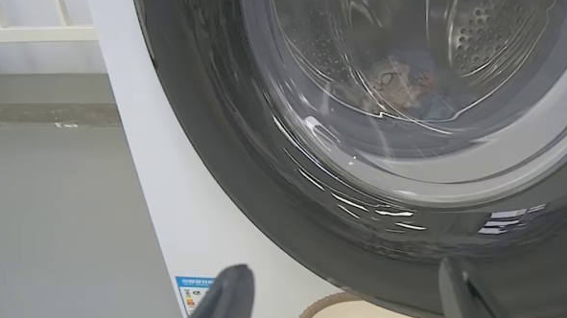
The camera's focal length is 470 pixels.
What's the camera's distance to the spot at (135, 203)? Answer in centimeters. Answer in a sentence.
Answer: The estimated depth of the spot at (135, 203) from the camera is 93.9 centimeters.
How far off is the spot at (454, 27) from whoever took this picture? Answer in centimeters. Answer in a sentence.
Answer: In camera coordinates, the spot at (454, 27) has a depth of 41.4 centimeters.
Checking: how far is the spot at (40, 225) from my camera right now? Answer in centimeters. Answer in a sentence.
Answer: The spot at (40, 225) sits 90.4 centimeters from the camera.
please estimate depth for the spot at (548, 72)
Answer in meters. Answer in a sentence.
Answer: Relative to the camera, the spot at (548, 72) sits at a depth of 0.398 meters.
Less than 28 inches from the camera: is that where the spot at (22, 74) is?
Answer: No.
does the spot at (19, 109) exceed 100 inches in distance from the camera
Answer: No.
